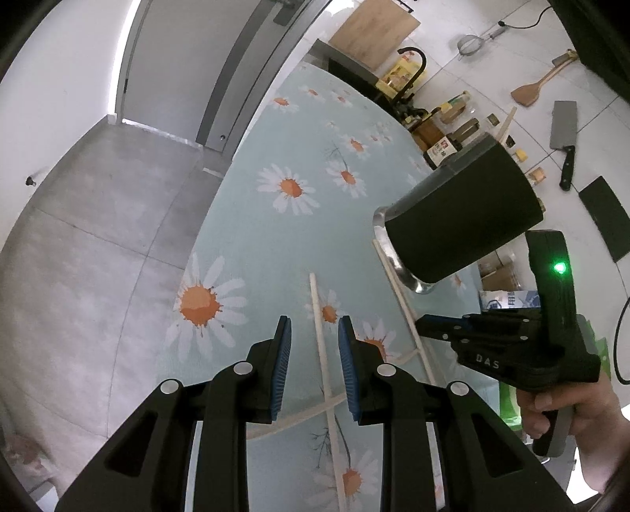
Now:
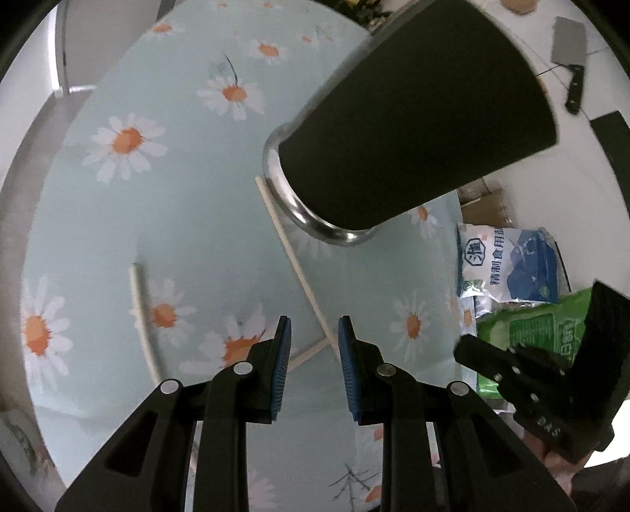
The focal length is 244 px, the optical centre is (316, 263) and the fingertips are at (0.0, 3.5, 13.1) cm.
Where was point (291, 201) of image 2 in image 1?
[393, 258]
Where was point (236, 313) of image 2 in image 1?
[370, 322]
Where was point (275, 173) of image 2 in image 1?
[383, 238]
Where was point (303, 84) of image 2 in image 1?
[383, 178]
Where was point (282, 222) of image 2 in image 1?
[390, 270]
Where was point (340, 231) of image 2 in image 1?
[417, 282]
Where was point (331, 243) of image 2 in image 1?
[412, 290]
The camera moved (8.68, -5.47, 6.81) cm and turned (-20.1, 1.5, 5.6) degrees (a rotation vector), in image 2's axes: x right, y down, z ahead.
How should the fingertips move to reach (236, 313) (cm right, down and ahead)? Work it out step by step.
Match in image 1: (370, 322)
Lens distortion: small
With the camera's turn undone = (370, 322) rotated by (20.1, -1.5, -5.6) degrees = (364, 230)
Parallax in x = 364 − 236 = 128 px
Pixels from centre = 364 − 316 = 48 px
Depth = (focal length × move right − pixels from centre × move ahead) / parallax = (244 × 8.68 − 48 × 6.81) / 128 = (2117.92 − 326.88) / 128 = 1791.04 / 128 = 14.0 cm
Right of the camera ≈ -4.8 cm
Down from the camera ≈ 3.0 cm
Offset = (right, down, depth) − fingertips = (-4.8, 3.0, 14.0) − (0.0, 3.5, 13.1) = (-4.8, -0.5, 0.9) cm
Would closing now pinch that exact spot? maybe
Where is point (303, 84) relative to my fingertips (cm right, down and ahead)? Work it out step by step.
Match in image 1: (383, 178)
Lens distortion: too large to triangulate
Depth ≈ 20.8 cm
Right of the camera ≈ -1.3 cm
Down from the camera ≈ -19.0 cm
Offset = (right, down, depth) − fingertips = (-1.3, -19.0, 20.8) − (0.0, 3.5, 13.1) = (-1.3, -22.5, 7.7) cm
Would closing now pinch that exact spot? no
